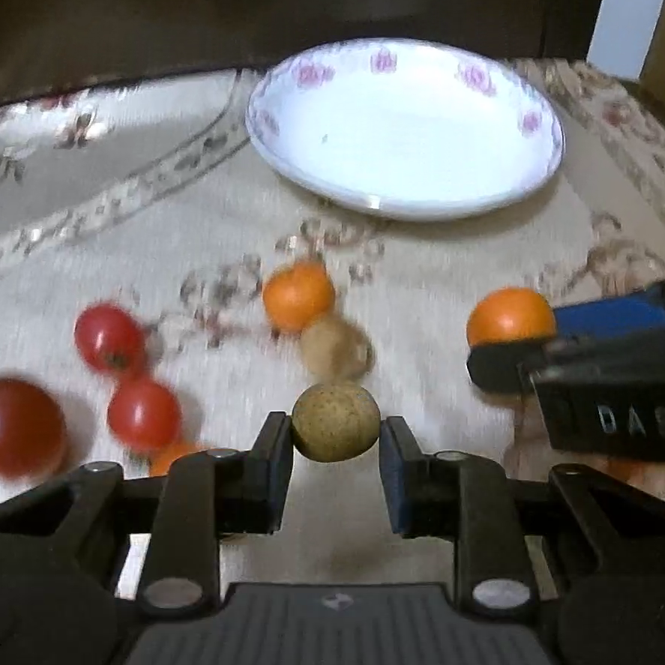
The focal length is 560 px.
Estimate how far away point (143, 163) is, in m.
0.31
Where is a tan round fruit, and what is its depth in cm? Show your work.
Position in the image: (337, 418)
Opposite edges: (333, 383), (339, 461)
Size in the image = sqrt((339 - 333)**2 + (461 - 383)**2) = 78 px
Actual size ~ 2.1 cm
Depth = focal length * actual size / size in the image = 560 * 2.1 / 78 = 15.1 cm
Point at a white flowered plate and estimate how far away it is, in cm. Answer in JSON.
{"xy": [408, 130], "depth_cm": 33.1}
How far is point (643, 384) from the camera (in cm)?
10.4
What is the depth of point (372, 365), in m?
0.23
